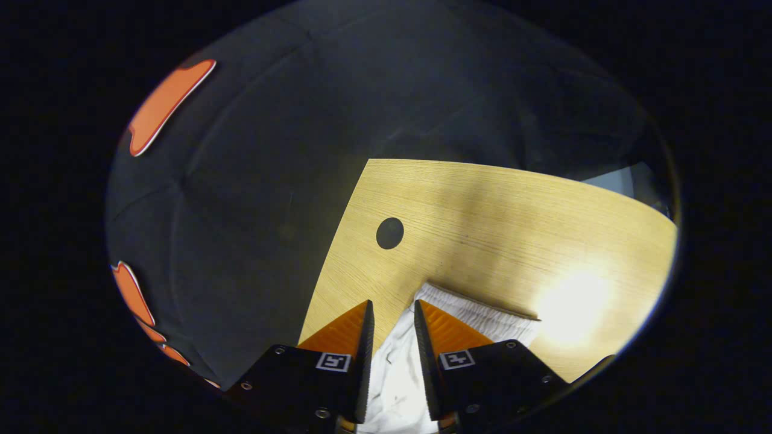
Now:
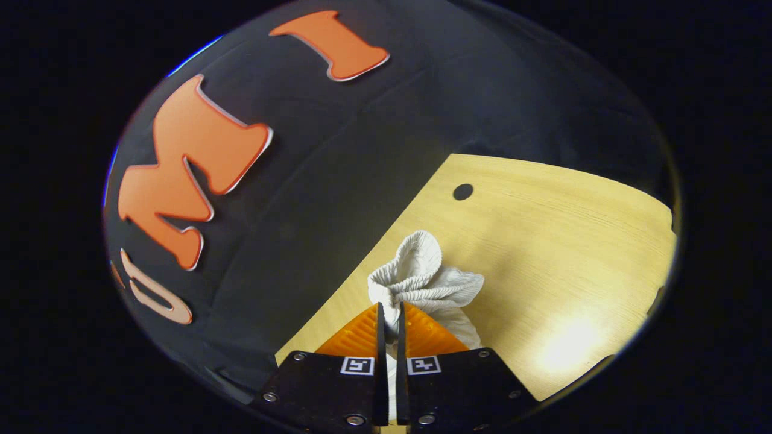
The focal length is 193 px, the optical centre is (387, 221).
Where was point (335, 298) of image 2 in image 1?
hidden
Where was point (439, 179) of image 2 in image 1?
[357, 208]
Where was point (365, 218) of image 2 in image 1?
[273, 296]
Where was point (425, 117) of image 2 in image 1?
[297, 130]
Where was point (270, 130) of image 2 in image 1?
out of view
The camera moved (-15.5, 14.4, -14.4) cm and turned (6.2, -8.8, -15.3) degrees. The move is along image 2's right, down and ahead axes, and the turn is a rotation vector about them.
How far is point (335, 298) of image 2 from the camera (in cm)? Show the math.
Same point in image 1: hidden, so can't triangulate
Depth ≈ 50.2 cm
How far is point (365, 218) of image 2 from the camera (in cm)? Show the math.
Same point in image 1: (273, 296)
Lens distortion: too large to triangulate
Depth ≈ 45.0 cm
